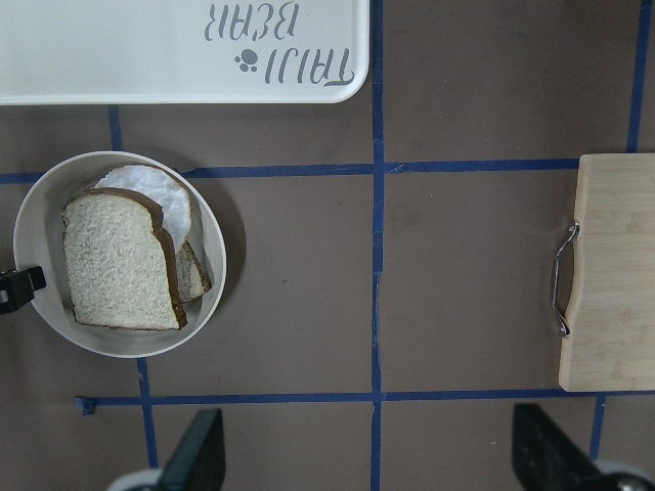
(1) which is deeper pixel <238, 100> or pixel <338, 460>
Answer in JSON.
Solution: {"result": "pixel <338, 460>"}
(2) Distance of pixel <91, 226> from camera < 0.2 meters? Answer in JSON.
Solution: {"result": false}
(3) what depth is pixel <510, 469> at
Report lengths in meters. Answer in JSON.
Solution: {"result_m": 0.520}
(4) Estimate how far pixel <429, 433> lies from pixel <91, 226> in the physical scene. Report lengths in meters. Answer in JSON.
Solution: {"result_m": 0.397}
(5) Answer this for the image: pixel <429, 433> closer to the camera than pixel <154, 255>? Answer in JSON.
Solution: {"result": false}
